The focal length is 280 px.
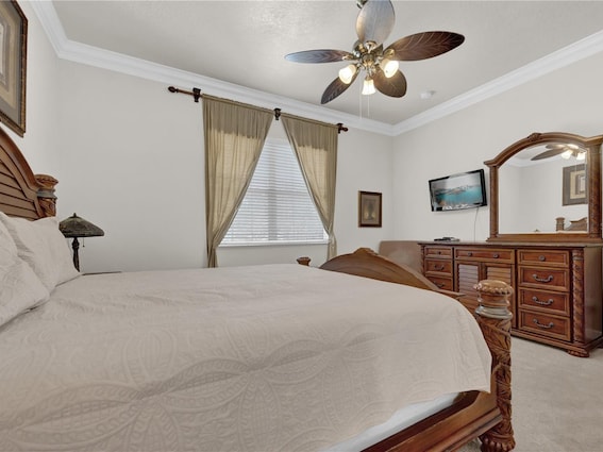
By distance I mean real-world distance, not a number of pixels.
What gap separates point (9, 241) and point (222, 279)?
0.97 meters

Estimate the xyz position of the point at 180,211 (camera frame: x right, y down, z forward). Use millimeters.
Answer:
(-1378, -169, 3182)

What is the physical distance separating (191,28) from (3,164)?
183 cm

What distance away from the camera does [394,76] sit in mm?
2176

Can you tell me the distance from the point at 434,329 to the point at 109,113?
3.44 m

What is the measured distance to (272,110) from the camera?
12.3ft

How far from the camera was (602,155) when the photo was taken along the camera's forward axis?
2.70 meters

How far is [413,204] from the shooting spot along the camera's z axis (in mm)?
4522

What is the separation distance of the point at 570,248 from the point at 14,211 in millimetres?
4084

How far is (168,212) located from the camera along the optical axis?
10.2ft

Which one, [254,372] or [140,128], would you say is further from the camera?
[140,128]

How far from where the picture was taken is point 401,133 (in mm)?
4751

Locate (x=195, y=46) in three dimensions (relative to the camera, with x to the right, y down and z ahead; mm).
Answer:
(-1036, -1745, 2728)

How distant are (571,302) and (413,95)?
2.84 m

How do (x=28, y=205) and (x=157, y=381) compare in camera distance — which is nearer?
(x=157, y=381)

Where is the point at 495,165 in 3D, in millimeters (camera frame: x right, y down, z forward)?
(2294, -720, 3387)

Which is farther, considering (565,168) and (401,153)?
(401,153)

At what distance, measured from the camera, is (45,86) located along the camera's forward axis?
2352 mm

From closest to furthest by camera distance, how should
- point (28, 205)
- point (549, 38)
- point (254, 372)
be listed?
point (254, 372), point (28, 205), point (549, 38)

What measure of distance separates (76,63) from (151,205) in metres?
1.53

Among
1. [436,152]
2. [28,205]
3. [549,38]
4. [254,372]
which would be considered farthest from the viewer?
[436,152]

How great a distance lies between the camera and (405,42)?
184cm

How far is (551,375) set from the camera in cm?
204
